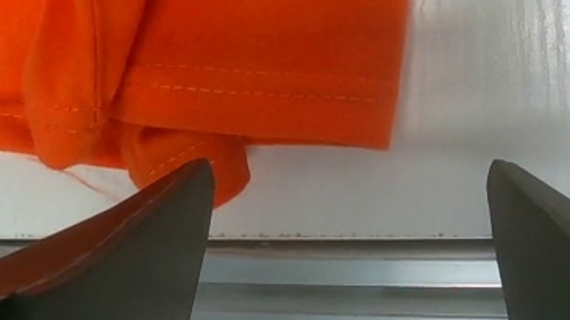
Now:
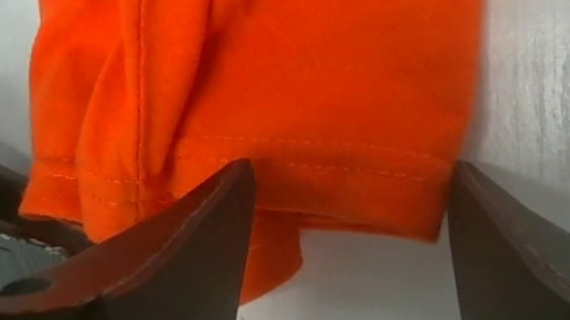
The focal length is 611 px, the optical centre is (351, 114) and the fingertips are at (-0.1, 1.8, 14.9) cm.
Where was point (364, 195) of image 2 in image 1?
[319, 118]
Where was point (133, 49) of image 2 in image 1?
out of view
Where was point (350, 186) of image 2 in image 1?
[305, 111]
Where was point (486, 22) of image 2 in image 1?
out of view
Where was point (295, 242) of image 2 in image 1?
[243, 159]
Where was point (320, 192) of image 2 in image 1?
[278, 118]
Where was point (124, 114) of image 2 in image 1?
[77, 44]
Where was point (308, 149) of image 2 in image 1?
[262, 78]
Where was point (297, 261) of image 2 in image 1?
[245, 177]
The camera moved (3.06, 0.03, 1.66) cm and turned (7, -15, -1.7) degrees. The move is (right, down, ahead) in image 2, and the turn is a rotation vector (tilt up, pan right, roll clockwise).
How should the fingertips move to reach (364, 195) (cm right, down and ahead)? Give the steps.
Same point in image 1: (319, 118)
Lens distortion: small
With the camera's turn undone = (319, 118) rotated by (-7, 15, 1.7) degrees = (480, 196)
Parallax in x = 480 - 364 = 116 px
Pixels from centre = 480 - 351 = 129 px
Depth = (focal length * move right - pixels from centre * move ahead) / parallax = (611 * 3.06 - 129 * 1.66) / 116 = (1869.66 - 214.14) / 116 = 1655.52 / 116 = 14.3 cm
Right of the camera = (x - centre x) * depth / focal length = (364 - 351) * 14.3 / 611 = 0.3 cm
Down from the camera = (y - centre y) * depth / focal length = (195 - 114) * 14.3 / 611 = 1.9 cm
From the fingertips = (right, down, depth) - fingertips = (0.3, 1.9, 14.3) - (-0.1, 1.8, 14.9) = (0.4, 0.1, -0.6) cm
Would closing now pinch that exact spot? yes
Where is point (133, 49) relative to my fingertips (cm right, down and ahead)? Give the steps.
Same point in image 1: out of view, so can't triangulate
Depth by eye: about 15.5 cm
Right of the camera = (x - centre x) * depth / focal length = (133 - 351) * 15.5 / 611 = -5.5 cm
Down from the camera = (y - centre y) * depth / focal length = (49 - 114) * 15.5 / 611 = -1.6 cm
From the fingertips = (right, down, depth) - fingertips = (-5.5, -1.6, 15.5) - (-0.1, 1.8, 14.9) = (-5.4, -3.4, 0.6) cm
Would closing now pinch that exact spot? no
